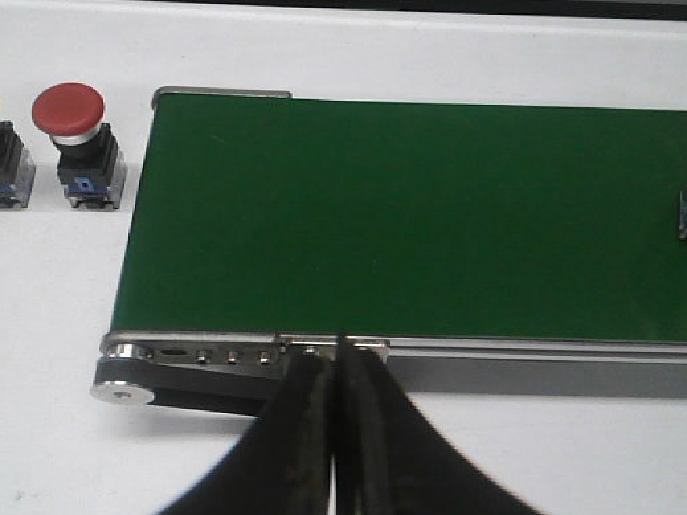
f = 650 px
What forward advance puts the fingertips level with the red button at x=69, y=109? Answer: 0.269m
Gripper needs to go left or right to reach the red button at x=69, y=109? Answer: Left
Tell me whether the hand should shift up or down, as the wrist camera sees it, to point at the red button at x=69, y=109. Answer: Up
